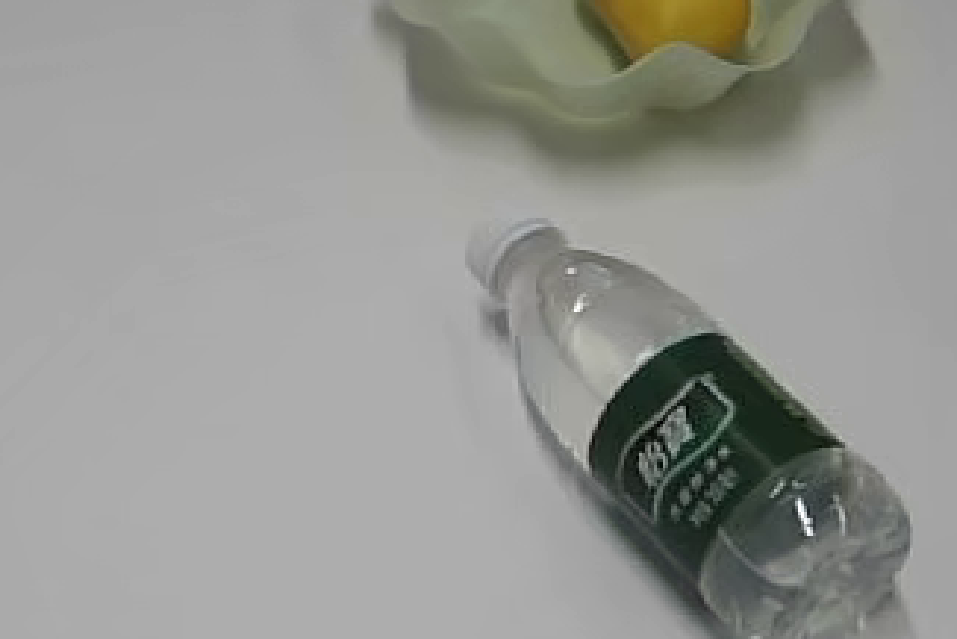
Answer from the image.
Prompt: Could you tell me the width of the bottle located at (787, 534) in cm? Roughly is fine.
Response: 6 centimetres

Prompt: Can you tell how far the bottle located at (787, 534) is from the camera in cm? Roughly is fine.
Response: 38 centimetres

